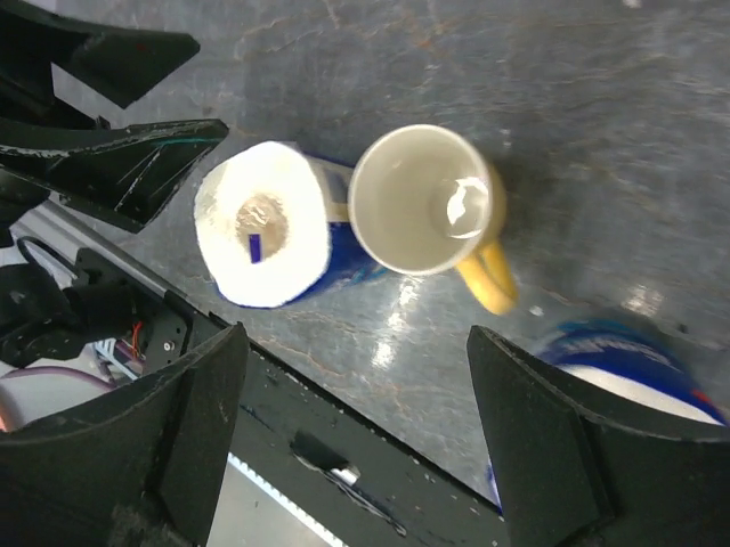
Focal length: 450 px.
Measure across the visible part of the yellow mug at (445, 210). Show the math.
True span ≈ 7.1 cm
Opposite edges: (418, 274), (473, 148)
Apparent span = √((473 - 418)² + (274 - 148)²) = 137 px
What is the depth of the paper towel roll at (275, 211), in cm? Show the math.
True span ≈ 9.6 cm
Opposite edges: (255, 146), (301, 294)
Apparent span = √((301 - 255)² + (294 - 146)²) = 155 px
Distance = focal length × true span / apparent span = 450 × 9.6 / 155 = 27.9 cm
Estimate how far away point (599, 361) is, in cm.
20.7
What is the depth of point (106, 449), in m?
0.07
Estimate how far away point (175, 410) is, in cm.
9.2
